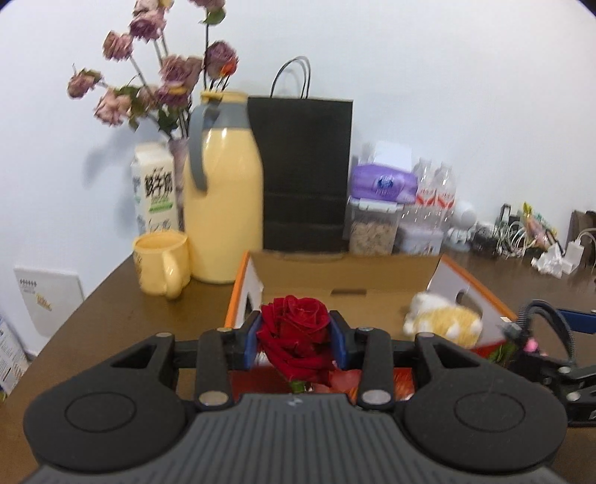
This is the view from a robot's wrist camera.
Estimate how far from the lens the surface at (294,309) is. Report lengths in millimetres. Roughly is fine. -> 140 mm
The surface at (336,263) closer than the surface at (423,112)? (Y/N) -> Y
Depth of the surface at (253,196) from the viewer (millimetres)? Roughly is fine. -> 444 mm
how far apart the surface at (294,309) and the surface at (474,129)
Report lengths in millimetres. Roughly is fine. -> 790 mm
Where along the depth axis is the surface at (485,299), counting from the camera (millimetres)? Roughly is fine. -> 311 mm
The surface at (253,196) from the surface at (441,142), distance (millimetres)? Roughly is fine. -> 534 mm
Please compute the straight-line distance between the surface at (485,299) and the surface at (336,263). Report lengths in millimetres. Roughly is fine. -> 233 mm
